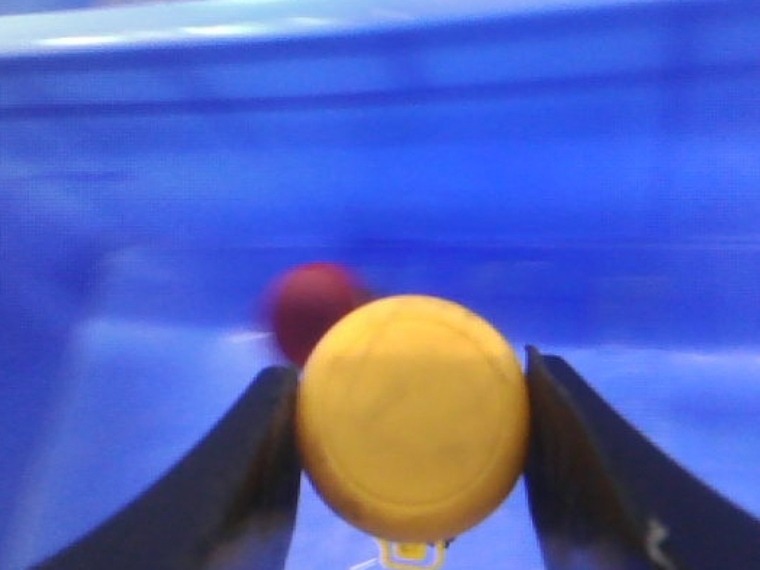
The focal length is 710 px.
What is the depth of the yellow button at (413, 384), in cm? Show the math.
Real size ≈ 3.7 cm
Edges: (413, 296), (413, 541)
Size in the image = 541 - 296 = 245 px
Distance = focal length × real size / size in the image = 710 × 3.7 / 245 = 10.7 cm
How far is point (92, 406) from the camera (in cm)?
33.5
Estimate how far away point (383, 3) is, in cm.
18.1
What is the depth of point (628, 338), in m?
0.283
